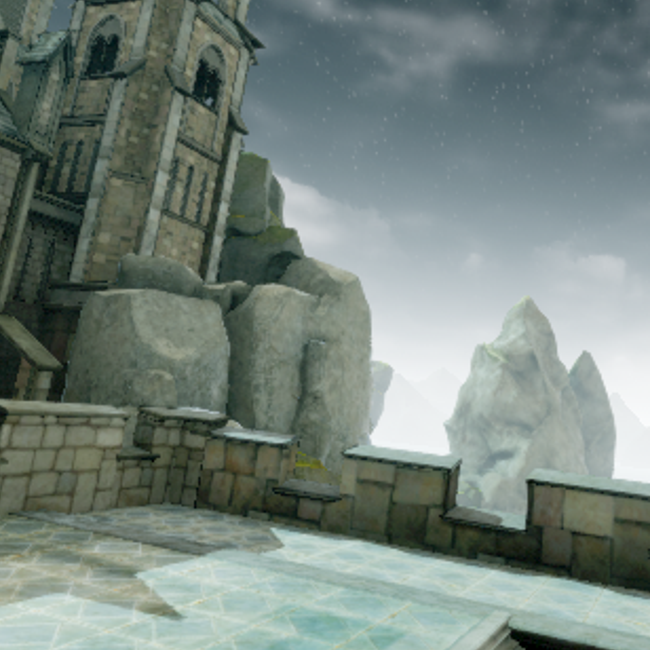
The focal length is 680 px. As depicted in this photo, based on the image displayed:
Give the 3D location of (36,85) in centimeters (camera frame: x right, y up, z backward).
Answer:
(-1071, 931, -2768)

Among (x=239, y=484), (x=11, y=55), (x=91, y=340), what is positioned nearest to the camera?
(x=239, y=484)

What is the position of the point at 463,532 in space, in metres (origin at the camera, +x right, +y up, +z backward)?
(2.63, -3.79, -12.56)

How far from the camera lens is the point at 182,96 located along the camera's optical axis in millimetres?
30769

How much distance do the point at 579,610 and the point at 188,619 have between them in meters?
5.34

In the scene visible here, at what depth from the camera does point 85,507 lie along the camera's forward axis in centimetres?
1414

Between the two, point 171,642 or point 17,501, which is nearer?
point 171,642

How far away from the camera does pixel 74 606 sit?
8175 mm

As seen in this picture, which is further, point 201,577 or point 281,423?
point 281,423

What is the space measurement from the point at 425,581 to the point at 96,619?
4871 millimetres

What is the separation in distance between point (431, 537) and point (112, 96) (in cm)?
2469

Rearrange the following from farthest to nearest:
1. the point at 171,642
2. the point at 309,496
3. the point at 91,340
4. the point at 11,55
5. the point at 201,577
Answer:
the point at 11,55 > the point at 91,340 > the point at 309,496 > the point at 201,577 > the point at 171,642

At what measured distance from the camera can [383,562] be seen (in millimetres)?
11724

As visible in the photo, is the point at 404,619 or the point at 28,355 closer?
the point at 404,619

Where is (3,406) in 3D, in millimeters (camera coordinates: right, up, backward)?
(-5172, -1267, -12673)

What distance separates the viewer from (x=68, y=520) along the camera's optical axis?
1257 cm

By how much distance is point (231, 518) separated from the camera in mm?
14735

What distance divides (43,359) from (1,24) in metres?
15.3

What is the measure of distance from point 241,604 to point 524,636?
3380 mm

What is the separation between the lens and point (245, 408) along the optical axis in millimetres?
29331

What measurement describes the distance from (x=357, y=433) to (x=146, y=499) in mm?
18479

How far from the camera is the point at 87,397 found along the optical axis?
26601 mm

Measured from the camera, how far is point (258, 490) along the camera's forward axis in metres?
14.9
